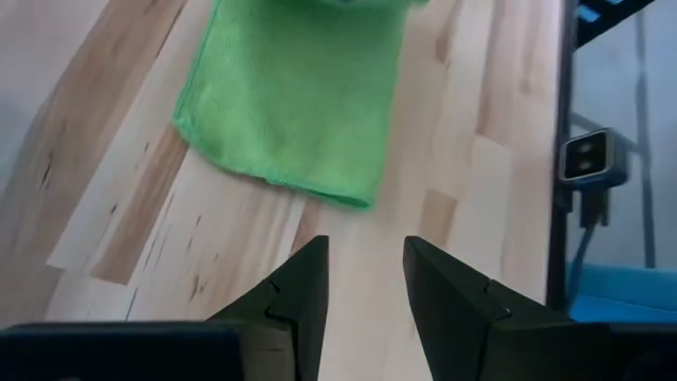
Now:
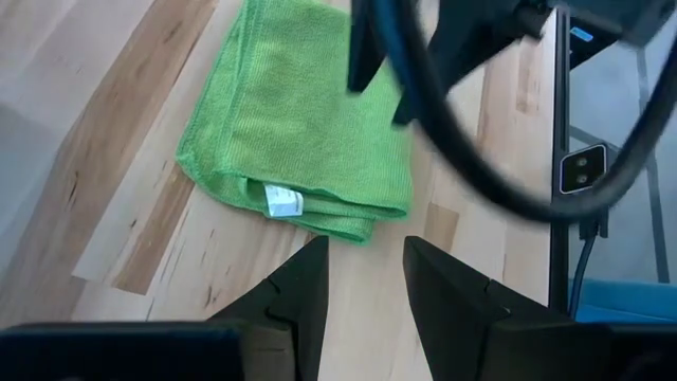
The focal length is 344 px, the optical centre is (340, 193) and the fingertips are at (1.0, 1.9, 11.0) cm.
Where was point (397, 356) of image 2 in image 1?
[392, 347]
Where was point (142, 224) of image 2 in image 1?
[123, 210]
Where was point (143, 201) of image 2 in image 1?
[123, 184]
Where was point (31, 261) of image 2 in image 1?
[0, 250]
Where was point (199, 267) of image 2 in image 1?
[185, 254]
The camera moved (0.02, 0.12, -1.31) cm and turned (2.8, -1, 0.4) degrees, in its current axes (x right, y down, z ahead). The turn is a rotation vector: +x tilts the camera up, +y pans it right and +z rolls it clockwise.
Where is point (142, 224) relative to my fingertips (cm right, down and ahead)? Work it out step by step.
Same point in image 1: (123, 210)
Lens distortion: small, but the point shifts too little to triangulate reliably
Depth ≈ 22.4 cm
Right of the camera ≈ -13.1 cm
Down from the camera ≈ 2.1 cm
From the fingertips = (right, down, depth) - fingertips = (-13.1, 2.1, 22.4) - (1.0, 1.9, 11.0) = (-14.1, 0.2, 11.4) cm
If I closed now, would that point be between the fingertips? no
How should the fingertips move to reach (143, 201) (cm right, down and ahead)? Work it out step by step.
Same point in image 1: (123, 184)
Lens distortion: small
With the camera's turn undone = (123, 184) rotated by (-2.8, 1, -0.4) degrees = (131, 202)
Disparity in x = 131 - 143 = -12 px
Pixels from centre = 131 - 340 = -209 px
Depth = (focal length · move right - pixels from centre · move ahead) / disparity = (344 · 0.02 - (-209) · (-1.31)) / (-12) = (6.88 - 273.79) / (-12) = -266.91 / (-12) = 22.2 cm
Right of the camera ≈ -12.9 cm
Down from the camera ≈ 0.5 cm
From the fingertips = (right, down, depth) - fingertips = (-12.9, 0.5, 22.2) - (1.0, 1.9, 11.0) = (-13.9, -1.4, 11.2) cm
If I closed now, would that point be between the fingertips? no
